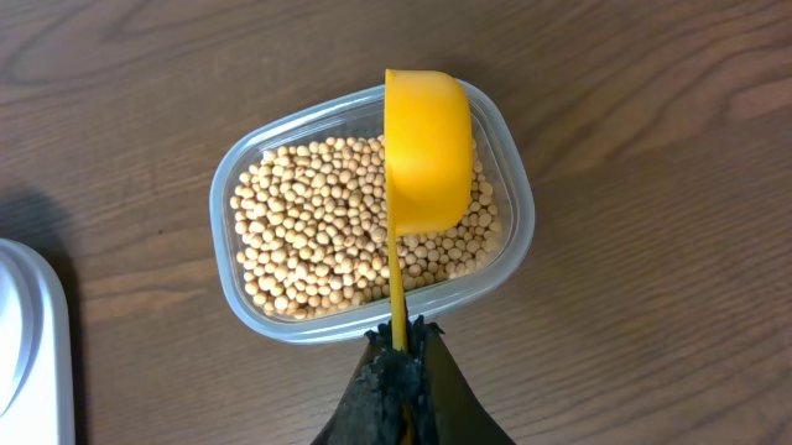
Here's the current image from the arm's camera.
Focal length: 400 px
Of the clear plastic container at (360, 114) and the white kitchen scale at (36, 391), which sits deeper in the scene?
The white kitchen scale
